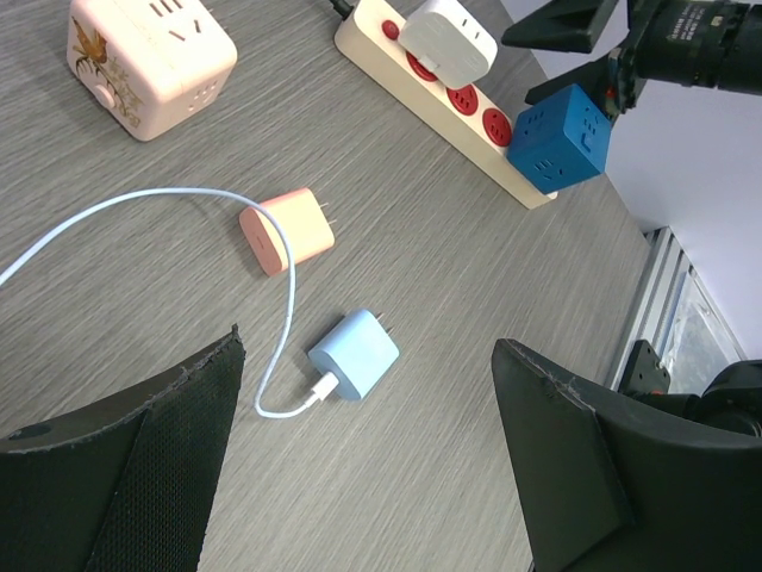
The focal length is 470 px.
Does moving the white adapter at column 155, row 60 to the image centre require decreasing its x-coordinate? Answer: no
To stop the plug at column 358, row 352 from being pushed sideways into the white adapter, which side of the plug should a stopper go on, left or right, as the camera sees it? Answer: left
